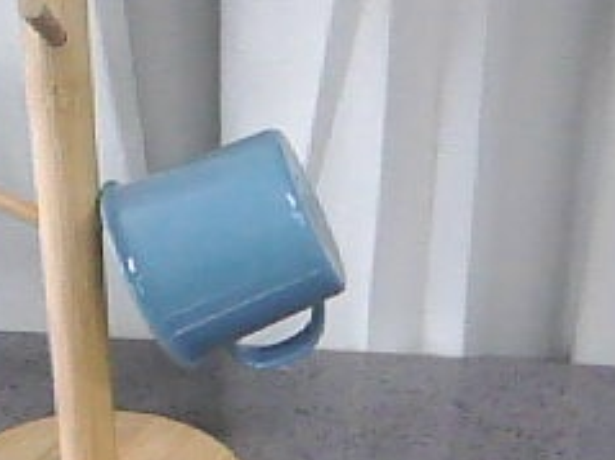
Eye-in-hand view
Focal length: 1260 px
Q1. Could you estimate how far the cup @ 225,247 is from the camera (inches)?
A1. 17.5 inches.

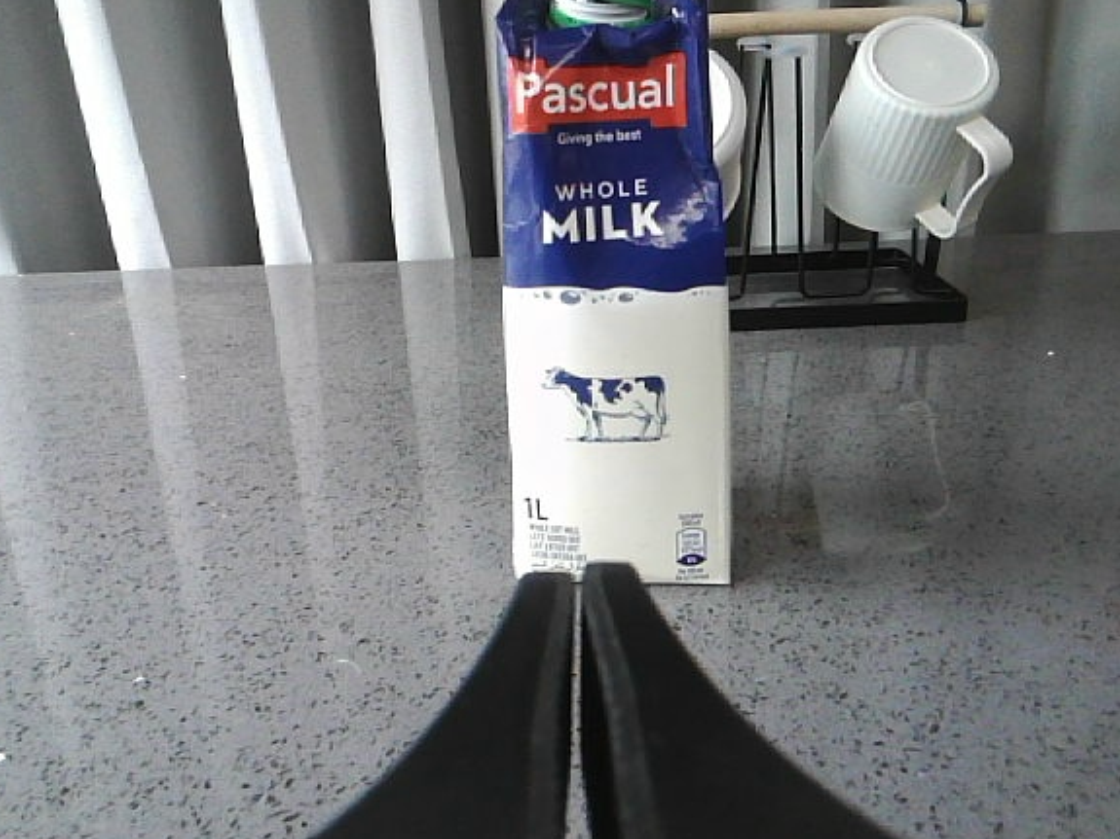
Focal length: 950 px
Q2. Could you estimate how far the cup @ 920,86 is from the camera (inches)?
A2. 20.2 inches.

